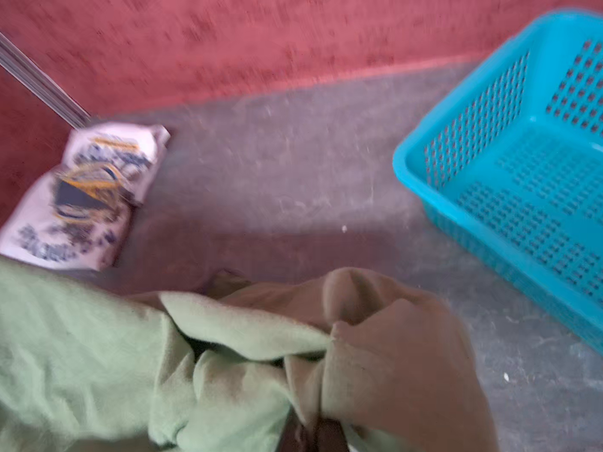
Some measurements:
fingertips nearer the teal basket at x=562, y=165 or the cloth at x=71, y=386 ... The cloth.
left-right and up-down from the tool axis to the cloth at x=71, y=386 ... Left by 143 mm, down by 61 mm.
